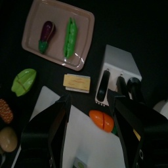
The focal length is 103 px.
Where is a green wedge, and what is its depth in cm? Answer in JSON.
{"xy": [25, 80], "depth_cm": 31.3}
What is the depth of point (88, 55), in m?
0.33
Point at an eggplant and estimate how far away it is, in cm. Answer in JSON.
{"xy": [44, 36], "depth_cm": 31.5}
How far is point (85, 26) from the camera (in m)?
0.34
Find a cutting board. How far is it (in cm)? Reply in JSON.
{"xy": [76, 134], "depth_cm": 31.5}
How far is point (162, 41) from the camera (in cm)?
30.7
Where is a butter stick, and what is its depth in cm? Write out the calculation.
Location: (76, 81)
Endpoints: (63, 81), (90, 85)
Span in pixels = sqrt((90 - 63)^2 + (85 - 81)^2) = 27 px
Physical span ≈ 7.9 cm
Distance from the camera = focal length * physical span / span in pixels = 103 * 7.9 / 27 = 30.1 cm
